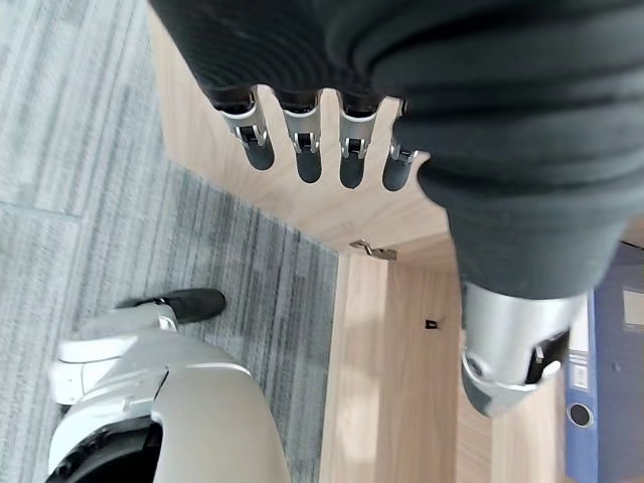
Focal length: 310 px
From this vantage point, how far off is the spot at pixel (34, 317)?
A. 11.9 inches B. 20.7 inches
B

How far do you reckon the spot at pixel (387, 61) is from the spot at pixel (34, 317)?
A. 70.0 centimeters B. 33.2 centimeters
A

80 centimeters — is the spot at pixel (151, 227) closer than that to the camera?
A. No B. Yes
B

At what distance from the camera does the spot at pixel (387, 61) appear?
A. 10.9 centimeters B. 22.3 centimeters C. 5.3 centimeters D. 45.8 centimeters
C

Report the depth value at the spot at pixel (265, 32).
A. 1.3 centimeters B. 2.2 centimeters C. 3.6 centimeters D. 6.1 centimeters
D

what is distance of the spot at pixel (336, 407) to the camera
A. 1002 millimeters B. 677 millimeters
B

